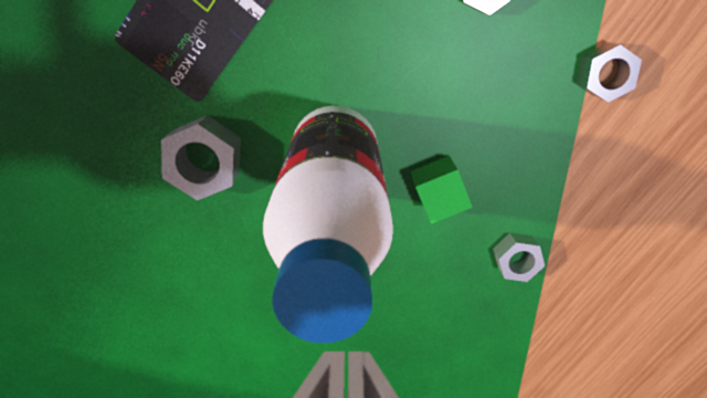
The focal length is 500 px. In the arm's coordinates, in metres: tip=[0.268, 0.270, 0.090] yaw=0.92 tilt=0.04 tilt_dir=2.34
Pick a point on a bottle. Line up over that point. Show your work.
Bottle: at (328, 226)
Where the gripper would land: (346, 293)
Gap right in the image ≈ -0.006 m
Gap up in the image ≈ 0.012 m
Image right, in the arm's axes = (cos(yaw), sin(yaw)) = (cos(0.92), sin(0.92)) = (0.606, 0.796)
Image up, in the arm's axes = (-sin(yaw), cos(yaw)) = (-0.796, 0.606)
Move = gap right × image right + gap up × image up = -0.006 × (0.606, 0.796) + 0.012 × (-0.796, 0.606) = (-0.013, 0.002) m
New position = tip + move = (0.268, 0.270) + (-0.013, 0.002) = (0.255, 0.272) m
Length of the move = √((-0.013)² + 0.002²) = 0.013 m
Lined up before the move (within 0.02 m)? 0.013 < 0.02, so yes
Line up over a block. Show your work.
Block: at (441, 189)
Where the gripper would land: (346, 293)
Gap right in the image ≈ 0.052 m
Gap up in the image ≈ -0.018 m, after correcting for the viewing angle (in raw pixels, the point is above the landing spot)
Image right, in the arm's axes = (cos(yaw), sin(yaw)) = (cos(0.92), sin(0.92)) = (0.606, 0.796)
Image up, in the arm's axes = (-sin(yaw), cos(yaw)) = (-0.796, 0.606)
Move = gap right × image right + gap up × image up = 0.052 × (0.606, 0.796) + (-0.018) × (-0.796, 0.606) = (0.046, 0.030) m
New position = tip + move = (0.268, 0.270) + (0.046, 0.030) = (0.314, 0.300) m
Length of the move = √(0.046² + 0.030²) = 0.055 m
Lined up before the move (within 0.02 m)? 0.055 ≥ 0.02, so no
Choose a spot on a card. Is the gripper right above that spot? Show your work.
Card: at (189, 38)
Where the gripper would land: (346, 293)
Gap right in the image ≈ -0.085 m
Gap up in the image ≈ 0.057 m
Image right, in the arm's axes = (cos(yaw), sin(yaw)) = (cos(0.92), sin(0.92)) = (0.606, 0.796)
Image up, in the arm's axes = (-sin(yaw), cos(yaw)) = (-0.796, 0.606)
Move = gap right × image right + gap up × image up = -0.085 × (0.606, 0.796) + 0.057 × (-0.796, 0.606) = (-0.097, -0.033) m
New position = tip + move = (0.268, 0.270) + (-0.097, -0.033) = (0.171, 0.237) m
Length of the move = √((-0.097)² + (-0.033)²) = 0.102 m
Lined up (within 0.02 m)? 0.102 ≥ 0.02, so no
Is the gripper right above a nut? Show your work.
Nut: at (190, 174)
Where the gripper would land: (346, 293)
Gap right in the image ≈ -0.090 m
Gap up in the image ≈ -0.016 m, after correcting for the viewing angle (in raw pixels, the point is above the landing spot)
Image right, in the arm's axes = (cos(yaw), sin(yaw)) = (cos(0.92), sin(0.92)) = (0.606, 0.796)
Image up, in the arm's axes = (-sin(yaw), cos(yaw)) = (-0.796, 0.606)
Move = gap right × image right + gap up × image up = -0.090 × (0.606, 0.796) + (-0.016) × (-0.796, 0.606) = (-0.042, -0.081) m
New position = tip + move = (0.268, 0.270) + (-0.042, -0.081) = (0.226, 0.189) m
Length of the move = √((-0.042)² + (-0.081)²) = 0.091 m
Lined up (within 0.02 m)? 0.091 ≥ 0.02, so no
